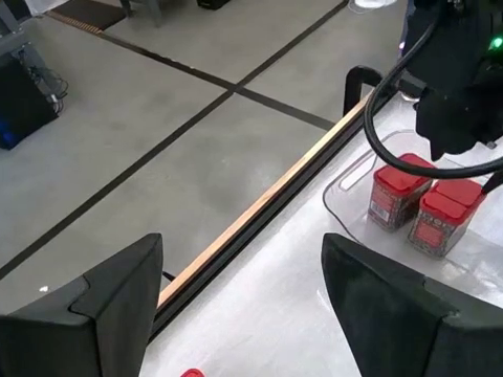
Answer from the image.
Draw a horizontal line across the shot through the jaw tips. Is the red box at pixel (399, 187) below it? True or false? false
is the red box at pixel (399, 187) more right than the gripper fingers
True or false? true
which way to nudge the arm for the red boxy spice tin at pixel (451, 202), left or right right
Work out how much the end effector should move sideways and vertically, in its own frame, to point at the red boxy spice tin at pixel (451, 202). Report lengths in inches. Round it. right by 10 inches; down by 3 inches
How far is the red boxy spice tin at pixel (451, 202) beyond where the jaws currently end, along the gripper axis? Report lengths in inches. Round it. about 10 inches
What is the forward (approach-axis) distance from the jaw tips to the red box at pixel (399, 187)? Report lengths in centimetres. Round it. about 29 centimetres
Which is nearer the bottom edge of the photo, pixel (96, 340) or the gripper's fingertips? pixel (96, 340)
